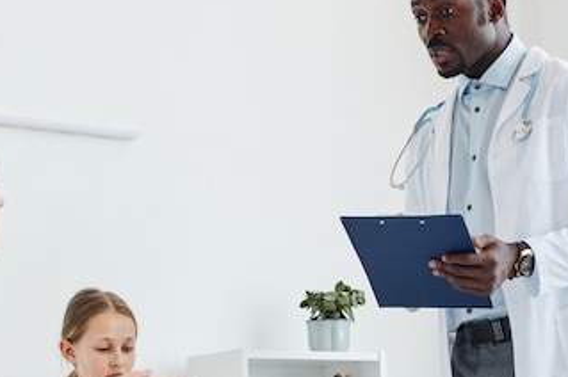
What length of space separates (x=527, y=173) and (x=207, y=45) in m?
1.78

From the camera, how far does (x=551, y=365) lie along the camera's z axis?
2.27 metres

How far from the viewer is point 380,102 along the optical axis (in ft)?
14.0

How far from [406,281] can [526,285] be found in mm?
223

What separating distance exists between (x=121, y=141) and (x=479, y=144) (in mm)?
1487

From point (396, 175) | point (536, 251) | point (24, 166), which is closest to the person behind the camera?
point (536, 251)

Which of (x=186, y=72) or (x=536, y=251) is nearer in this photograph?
(x=536, y=251)

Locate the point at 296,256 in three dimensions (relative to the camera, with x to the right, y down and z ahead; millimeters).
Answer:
(39, 217, 3966)

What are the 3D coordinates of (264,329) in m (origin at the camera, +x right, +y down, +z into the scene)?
(-0.06, 0.44, 3.86)

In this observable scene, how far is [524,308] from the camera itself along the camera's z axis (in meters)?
2.29

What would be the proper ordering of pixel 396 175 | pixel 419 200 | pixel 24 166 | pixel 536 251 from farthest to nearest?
pixel 396 175 → pixel 24 166 → pixel 419 200 → pixel 536 251

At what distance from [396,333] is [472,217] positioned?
1.70m

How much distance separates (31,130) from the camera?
3550mm

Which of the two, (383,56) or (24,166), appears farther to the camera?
(383,56)

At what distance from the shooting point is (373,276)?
2365 mm

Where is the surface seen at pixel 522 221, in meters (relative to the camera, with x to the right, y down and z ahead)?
(0.44, 0.06, 2.34)

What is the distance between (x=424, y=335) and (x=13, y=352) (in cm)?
145

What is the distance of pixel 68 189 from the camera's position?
3.58 metres

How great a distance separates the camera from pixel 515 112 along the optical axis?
243 centimetres

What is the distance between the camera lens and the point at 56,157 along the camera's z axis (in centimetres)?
357

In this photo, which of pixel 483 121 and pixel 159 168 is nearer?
pixel 483 121

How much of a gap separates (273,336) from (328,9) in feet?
3.71

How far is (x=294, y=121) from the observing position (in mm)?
4070
